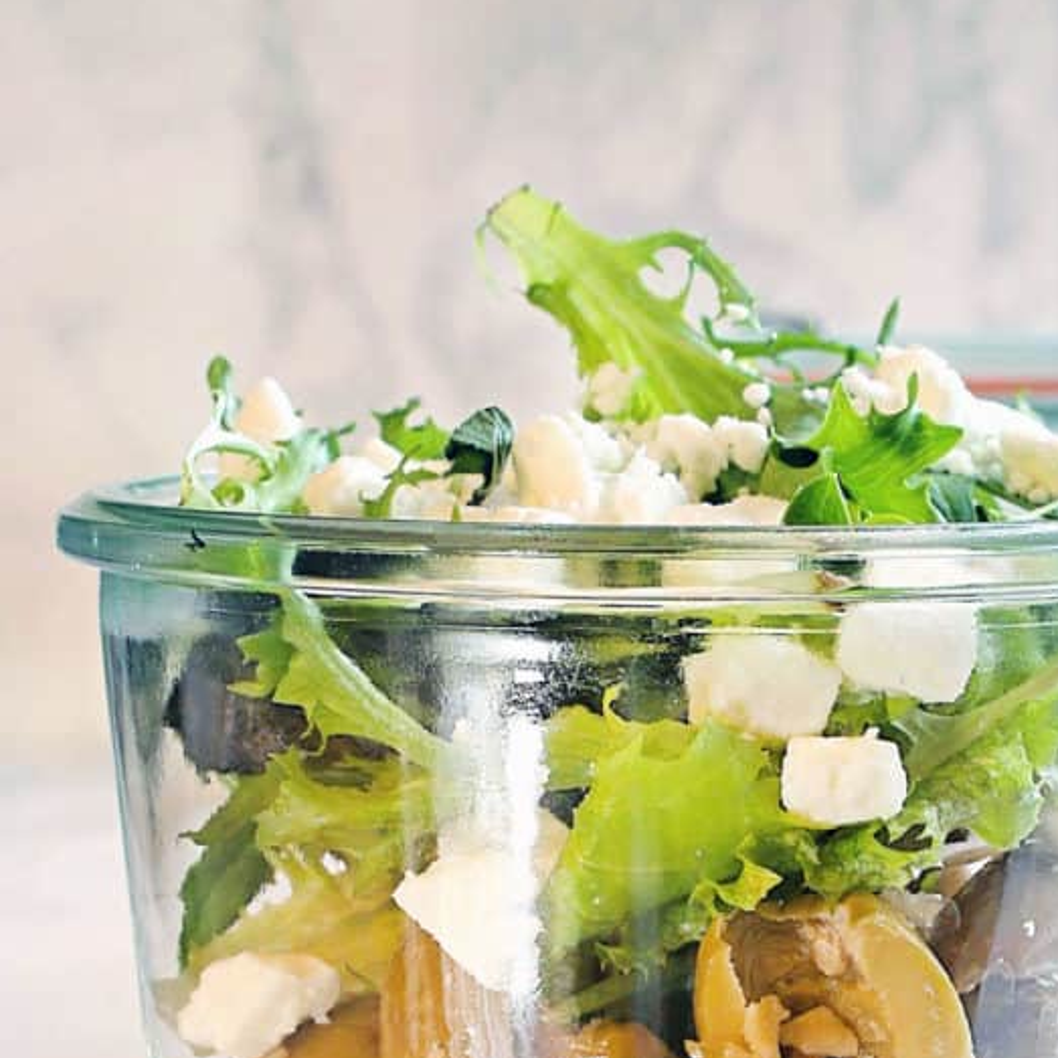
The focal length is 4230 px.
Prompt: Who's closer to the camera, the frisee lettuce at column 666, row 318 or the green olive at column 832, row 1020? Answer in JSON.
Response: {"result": "green olive"}

